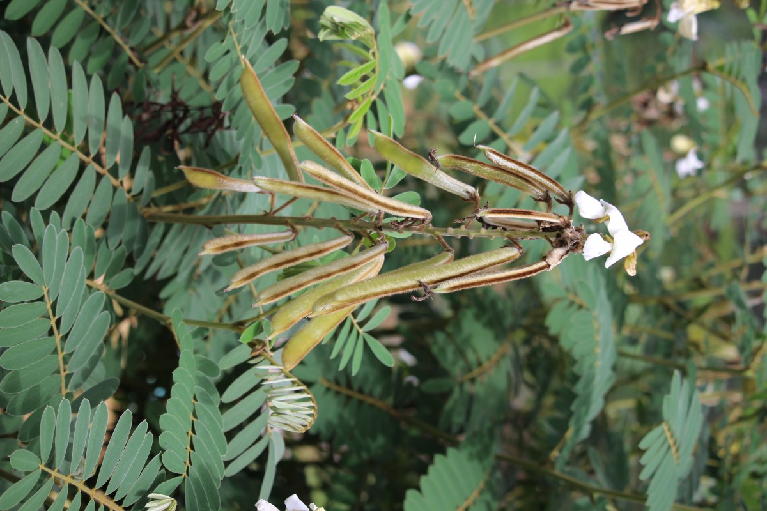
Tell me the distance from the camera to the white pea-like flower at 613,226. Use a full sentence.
In camera coordinates, the white pea-like flower at 613,226 has a depth of 33.4 cm.
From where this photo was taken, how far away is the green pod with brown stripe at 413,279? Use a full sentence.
Relative to the camera, the green pod with brown stripe at 413,279 sits at a depth of 33.0 cm.
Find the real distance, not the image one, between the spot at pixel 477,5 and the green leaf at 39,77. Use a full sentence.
The actual distance between the spot at pixel 477,5 and the green leaf at 39,77 is close to 24.4 cm.
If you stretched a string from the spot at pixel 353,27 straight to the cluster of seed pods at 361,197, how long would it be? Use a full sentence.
Taking depth into account, the spot at pixel 353,27 and the cluster of seed pods at 361,197 are 10.1 cm apart.
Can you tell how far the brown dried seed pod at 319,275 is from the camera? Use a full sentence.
The brown dried seed pod at 319,275 appears at a camera distance of 34.3 cm.
